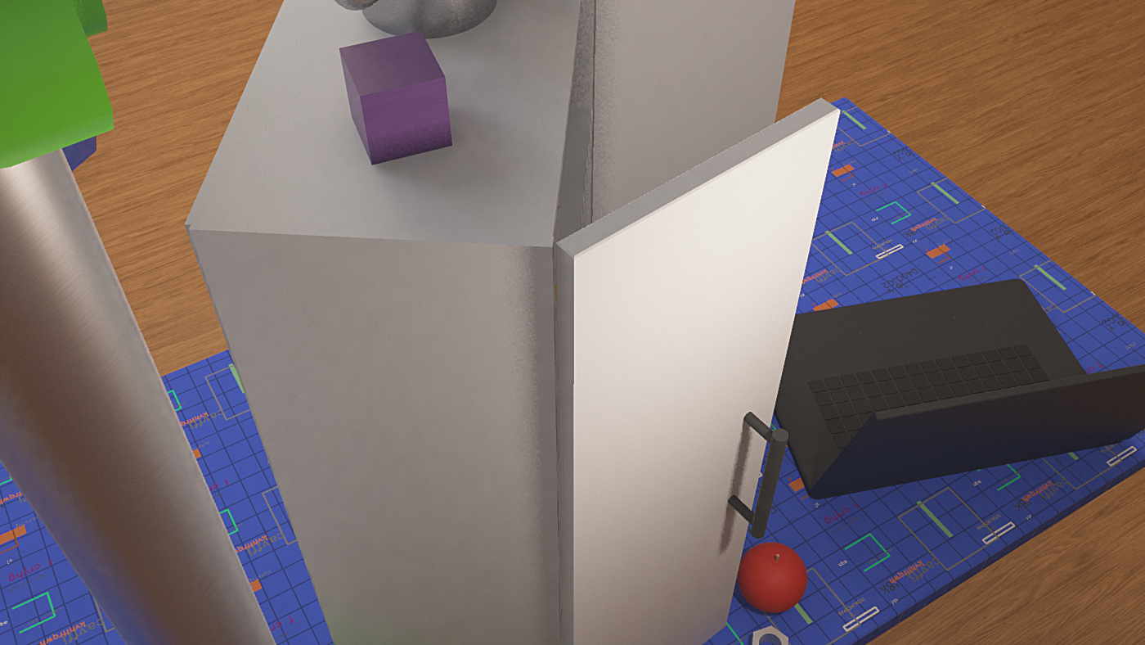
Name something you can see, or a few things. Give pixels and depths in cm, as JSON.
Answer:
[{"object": "laptop", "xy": [936, 364], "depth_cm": 124.2}]

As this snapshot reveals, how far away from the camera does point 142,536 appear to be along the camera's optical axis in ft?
1.571

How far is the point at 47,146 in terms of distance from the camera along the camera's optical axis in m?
0.329

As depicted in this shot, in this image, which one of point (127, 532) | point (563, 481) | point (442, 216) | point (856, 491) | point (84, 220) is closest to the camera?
point (84, 220)

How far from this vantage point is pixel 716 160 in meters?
0.566

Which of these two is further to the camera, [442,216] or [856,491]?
[856,491]

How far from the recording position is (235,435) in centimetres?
119.2

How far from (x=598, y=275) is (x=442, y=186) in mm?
90

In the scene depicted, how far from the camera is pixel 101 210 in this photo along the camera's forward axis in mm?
2520

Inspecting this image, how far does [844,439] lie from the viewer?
3.843 feet

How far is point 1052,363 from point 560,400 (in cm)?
83.2

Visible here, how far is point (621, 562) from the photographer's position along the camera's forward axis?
782mm

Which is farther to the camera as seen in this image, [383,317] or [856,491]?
[856,491]

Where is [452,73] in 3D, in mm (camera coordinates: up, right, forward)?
(139, -67, 616)

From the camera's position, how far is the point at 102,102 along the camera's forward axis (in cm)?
32.1

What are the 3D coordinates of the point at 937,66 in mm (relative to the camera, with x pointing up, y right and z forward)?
(669, 956, 2891)

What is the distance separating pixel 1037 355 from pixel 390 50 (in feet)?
3.103

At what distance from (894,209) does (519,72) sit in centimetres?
93.0
